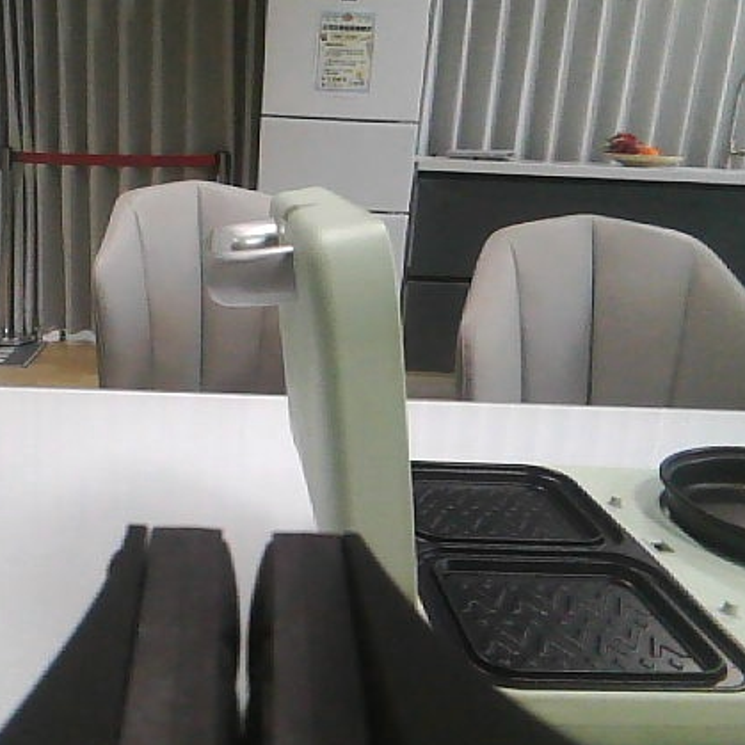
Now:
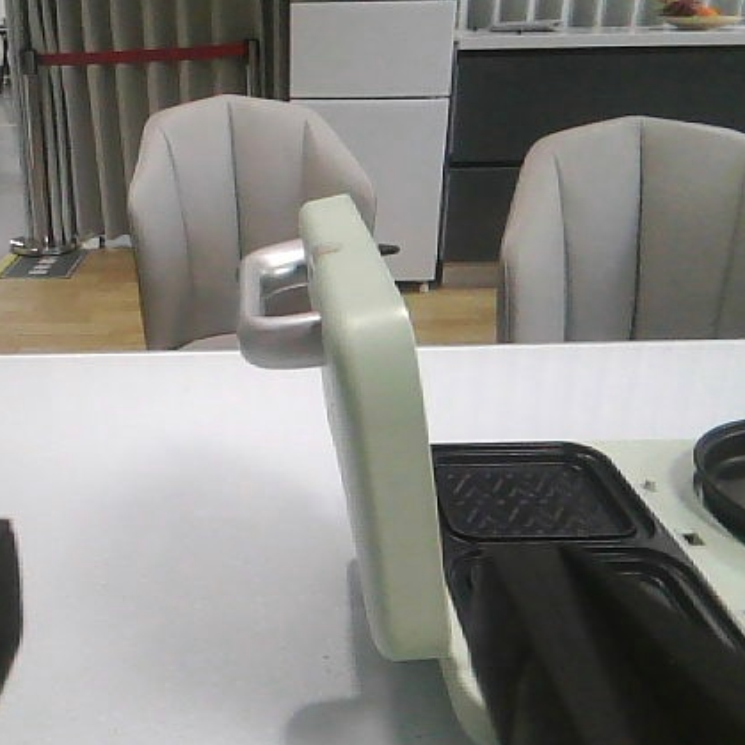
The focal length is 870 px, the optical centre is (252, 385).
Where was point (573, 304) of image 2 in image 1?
[529, 384]
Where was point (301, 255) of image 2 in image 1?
[273, 228]
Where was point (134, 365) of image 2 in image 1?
[87, 399]
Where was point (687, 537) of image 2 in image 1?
[656, 545]
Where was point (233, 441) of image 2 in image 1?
[189, 469]
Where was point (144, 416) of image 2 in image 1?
[97, 444]
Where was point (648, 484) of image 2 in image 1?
[613, 501]
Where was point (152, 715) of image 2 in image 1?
hidden
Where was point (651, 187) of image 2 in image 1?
[603, 280]
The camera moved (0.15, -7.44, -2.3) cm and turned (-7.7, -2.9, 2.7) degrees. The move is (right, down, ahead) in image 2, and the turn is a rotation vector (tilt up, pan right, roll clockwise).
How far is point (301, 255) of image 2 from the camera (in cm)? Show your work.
In image 1: (273, 228)
Lens distortion: small
Corrected for the turn = (273, 228) rotated by (7.7, 2.9, -2.7) degrees = (308, 101)
Disparity in y = 101 - 255 = -154 px
Pixels from centre = 101 - 385 = -284 px
Depth = (focal length × move down - pixels from centre × move ahead) / disparity = (870 × (-7.44) - (-284) × (-2.3)) / (-154) = (-6472.8 - 653.2) / (-154) = -7126 / (-154) = 46.3 cm
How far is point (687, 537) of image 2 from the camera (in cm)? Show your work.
In image 1: (656, 545)
Lens distortion: small
Corrected for the turn = (656, 545) rotated by (7.7, 2.9, -2.7) degrees = (709, 409)
Disparity in y = 409 - 537 = -128 px
Pixels from centre = 409 - 385 = 24 px
Depth = (focal length × move down - pixels from centre × move ahead) / disparity = (870 × (-7.44) - 24 × (-2.3)) / (-128) = (-6472.8 - (-55.2)) / (-128) = -6417.6 / (-128) = 50.1 cm
